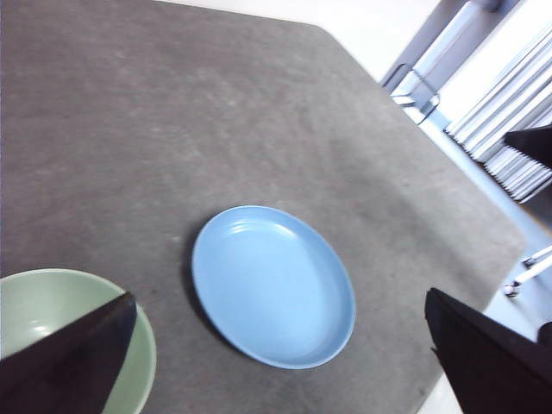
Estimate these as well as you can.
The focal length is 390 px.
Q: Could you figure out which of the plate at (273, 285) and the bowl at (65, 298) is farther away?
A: The plate lies farther out.
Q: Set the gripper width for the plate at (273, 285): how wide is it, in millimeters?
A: Just about 200 millimeters.
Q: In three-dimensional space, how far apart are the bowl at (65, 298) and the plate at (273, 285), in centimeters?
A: roughly 21.5 centimeters
